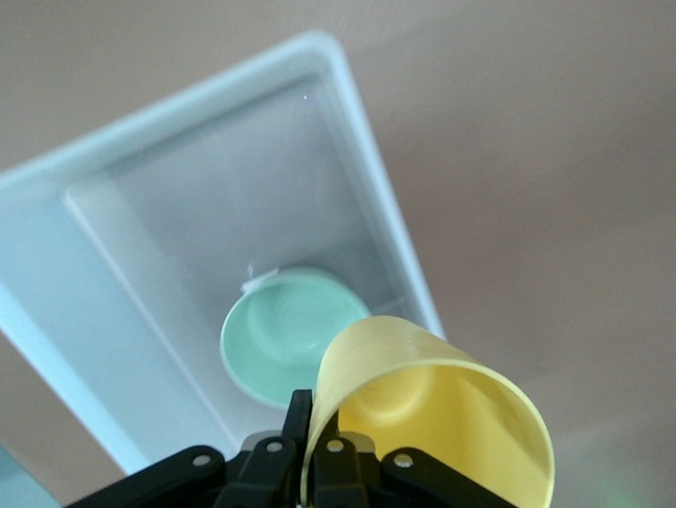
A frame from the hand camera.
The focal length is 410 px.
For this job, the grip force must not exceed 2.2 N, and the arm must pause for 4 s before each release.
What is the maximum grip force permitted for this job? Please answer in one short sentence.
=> The maximum permitted grip force is 2.2 N.
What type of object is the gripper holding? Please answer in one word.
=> Cup
Between the bowl at [285, 334] and the cup at [432, 413], which is at greater depth?
=> The bowl.
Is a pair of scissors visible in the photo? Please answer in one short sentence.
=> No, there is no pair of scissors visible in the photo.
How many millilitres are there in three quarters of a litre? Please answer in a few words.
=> 750 millilitres
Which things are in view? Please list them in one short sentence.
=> A yellow cup, a light green round container, a pale translucent bin and a black gripper are in view.
